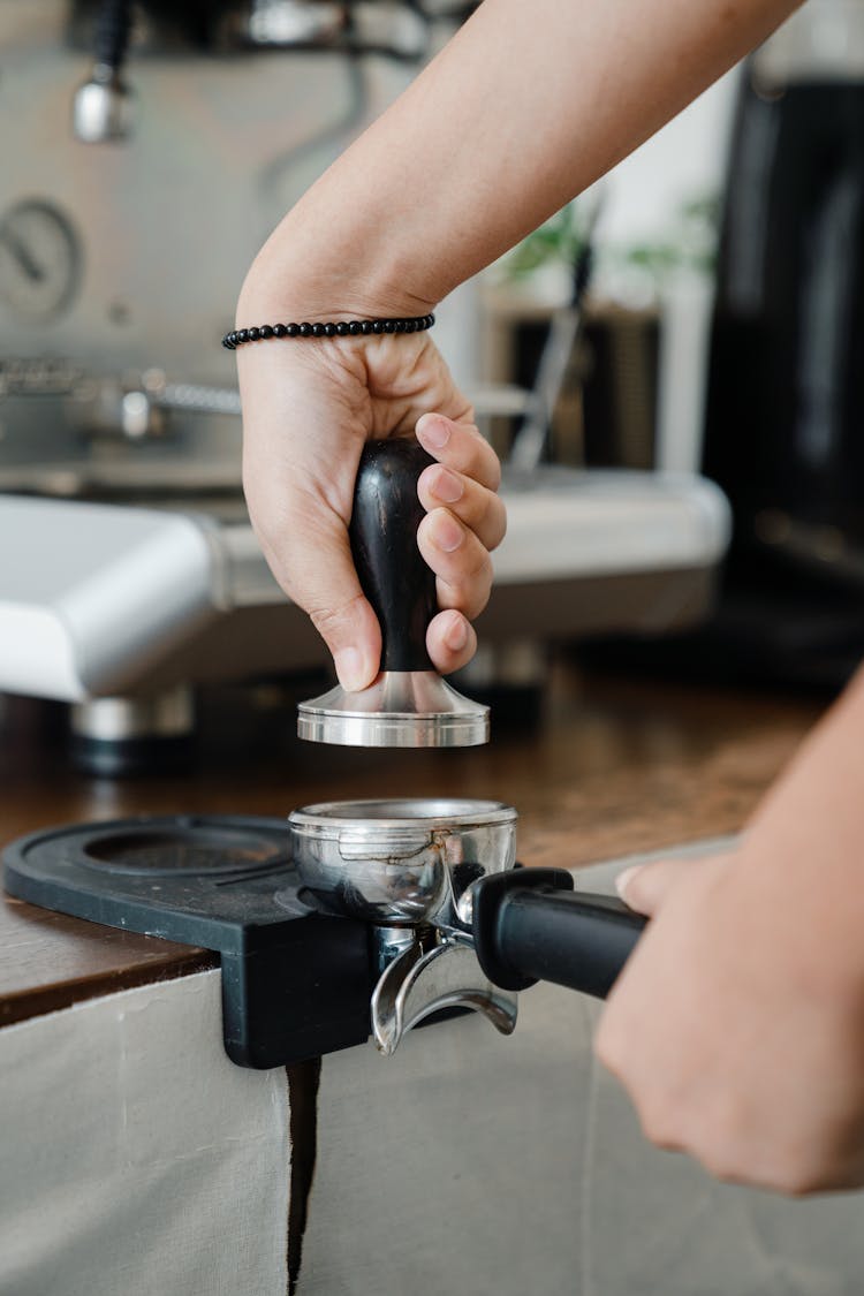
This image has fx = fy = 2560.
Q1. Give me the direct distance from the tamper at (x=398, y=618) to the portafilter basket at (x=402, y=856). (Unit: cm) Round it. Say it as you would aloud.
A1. eight centimetres

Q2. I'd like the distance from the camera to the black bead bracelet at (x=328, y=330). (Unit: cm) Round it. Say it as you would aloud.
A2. seventy-nine centimetres

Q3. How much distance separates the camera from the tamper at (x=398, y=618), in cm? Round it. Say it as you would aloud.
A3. seventy-eight centimetres

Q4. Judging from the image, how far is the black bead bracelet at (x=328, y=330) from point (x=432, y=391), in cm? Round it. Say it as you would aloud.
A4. six centimetres

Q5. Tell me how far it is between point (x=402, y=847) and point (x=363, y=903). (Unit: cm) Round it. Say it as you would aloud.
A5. two centimetres

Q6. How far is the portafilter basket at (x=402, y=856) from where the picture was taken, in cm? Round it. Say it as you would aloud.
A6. seventy-four centimetres

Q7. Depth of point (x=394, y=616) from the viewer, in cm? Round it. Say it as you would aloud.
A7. seventy-eight centimetres

